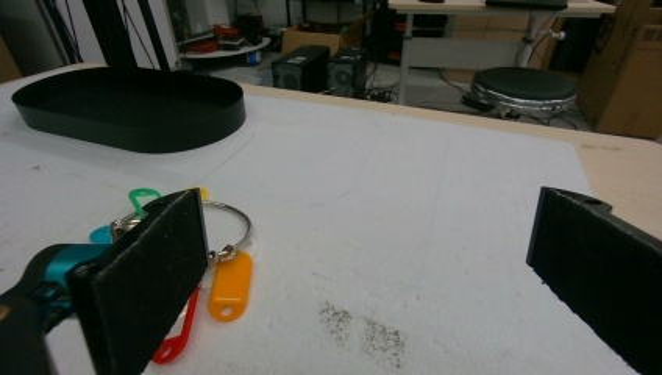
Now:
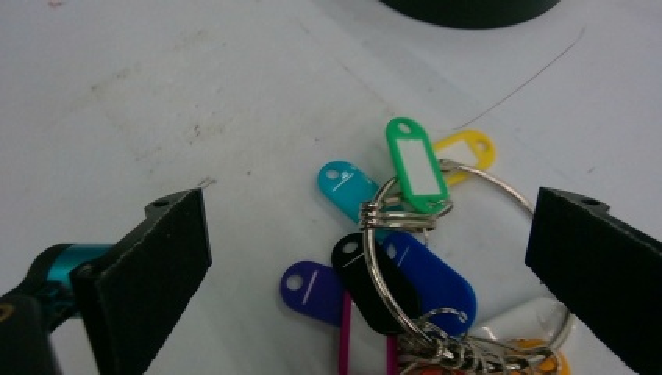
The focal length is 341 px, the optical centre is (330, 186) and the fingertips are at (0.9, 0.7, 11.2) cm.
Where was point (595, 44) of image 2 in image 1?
[260, 139]
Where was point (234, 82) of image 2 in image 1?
[20, 215]
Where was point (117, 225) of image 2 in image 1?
out of view
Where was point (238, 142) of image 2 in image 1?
[24, 243]
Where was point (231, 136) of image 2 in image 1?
[18, 242]
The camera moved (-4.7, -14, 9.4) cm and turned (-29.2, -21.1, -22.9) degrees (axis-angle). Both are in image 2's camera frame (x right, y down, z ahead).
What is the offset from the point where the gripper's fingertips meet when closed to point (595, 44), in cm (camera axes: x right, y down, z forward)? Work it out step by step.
Same point in image 1: (260, 139)
Lens distortion: small
With the camera's turn undone = (260, 139) rotated by (29.2, 21.1, 22.9) degrees = (457, -73)
Shift in x = 457 - 595 = -138 px
Pixels from centre = 457 - 330 = 127 px
Depth = (focal length × move right - pixels from centre × move ahead) / shift = (341 × (-4.7) - 127 × 9.4) / (-138) = (-1602.7 - 1193.8) / (-138) = -2796.5 / (-138) = 20.3 cm
Right of the camera ≈ 16.0 cm
Down from the camera ≈ -8.5 cm
From the fingertips = (right, down, depth) - fingertips = (16.0, -8.5, 20.3) - (0.9, 0.7, 11.2) = (15.1, -9.2, 9.1) cm
Is that point where the fingertips would close? no
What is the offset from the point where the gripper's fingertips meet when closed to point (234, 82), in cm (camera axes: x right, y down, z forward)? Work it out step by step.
Same point in image 1: (20, 215)
Lens distortion: small
With the camera's turn undone = (20, 215) rotated by (29.2, 21.1, 22.9) degrees = (212, -48)
Shift in y = -48 - 82 = -130 px
Pixels from centre = -48 - 186 = -234 px
Depth = (focal length × move down - pixels from centre × move ahead) / shift = (341 × (-14) - (-234) × 9.4) / (-130) = (-4774 - (-2199.6)) / (-130) = -2574.4 / (-130) = 19.8 cm
Right of the camera = (x - centre x) × depth / focal length = (234 - 330) × 19.8 / 341 = -5.6 cm
Down from the camera = (y - centre y) × depth / focal length = (82 - 186) × 19.8 / 341 = -6.0 cm
From the fingertips = (right, down, depth) - fingertips = (-5.6, -6.0, 19.8) - (0.9, 0.7, 11.2) = (-6.5, -6.7, 8.6) cm
Is that point where the fingertips would close? no
